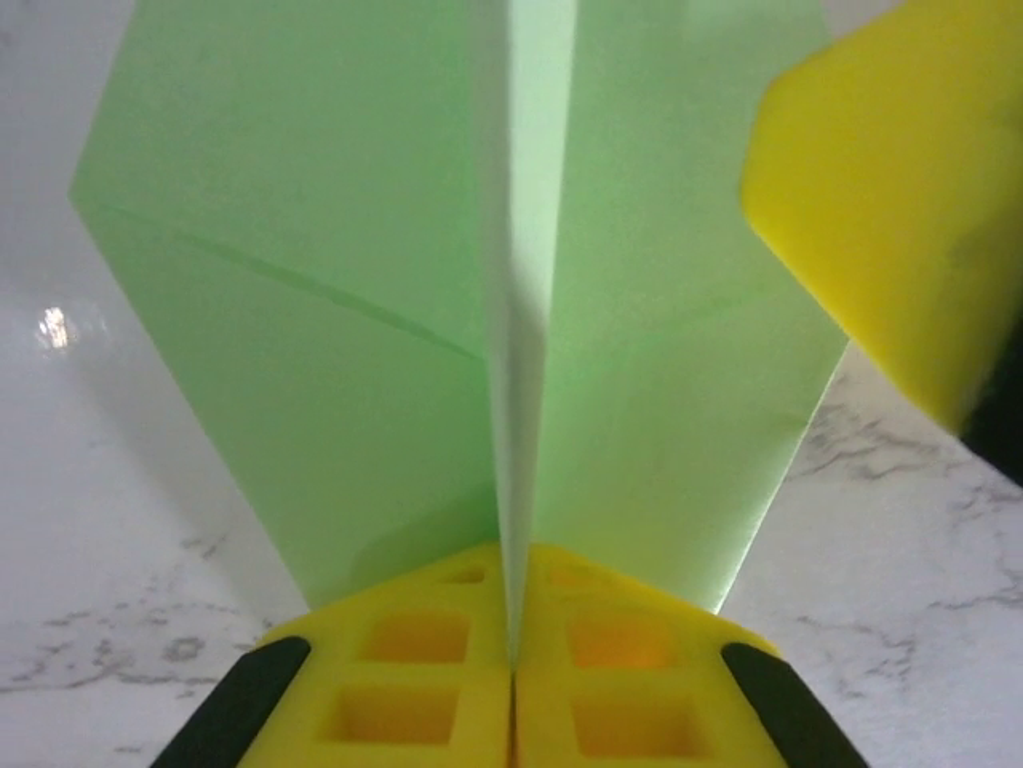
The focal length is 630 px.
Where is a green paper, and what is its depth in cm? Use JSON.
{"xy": [275, 196], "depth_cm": 8.8}
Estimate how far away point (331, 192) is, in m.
0.089
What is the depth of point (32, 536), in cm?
8.9
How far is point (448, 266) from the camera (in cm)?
9.3
